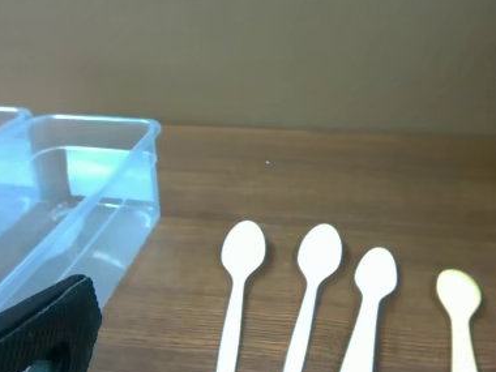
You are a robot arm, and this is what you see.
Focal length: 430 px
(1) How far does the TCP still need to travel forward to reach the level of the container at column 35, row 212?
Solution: 28.8 centimetres
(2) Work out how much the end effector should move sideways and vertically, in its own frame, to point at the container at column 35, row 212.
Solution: Left 27.5 centimetres, down 17.1 centimetres
